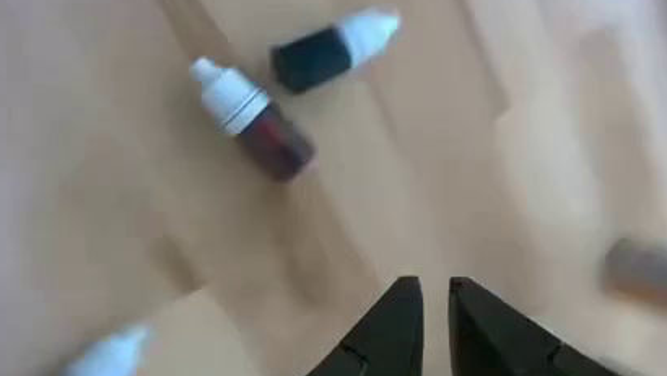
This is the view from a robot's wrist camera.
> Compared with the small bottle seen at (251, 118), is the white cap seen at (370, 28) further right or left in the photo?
right
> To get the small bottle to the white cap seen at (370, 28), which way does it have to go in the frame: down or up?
up
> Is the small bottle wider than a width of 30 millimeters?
nope
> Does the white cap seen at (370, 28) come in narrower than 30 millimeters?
yep
